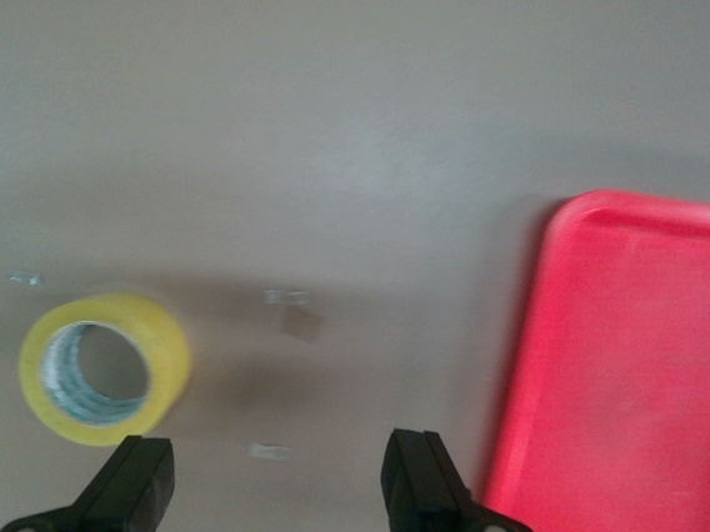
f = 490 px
### The red tray at (603, 451) is fixed in place; which horizontal direction should the tape be shifted to reach it?
A. left
B. right
B. right

### Picture the gripper moving 40cm forward the way it points: would its fingertips end up past the red tray at (603, 451)?
A. Yes
B. No
A. Yes

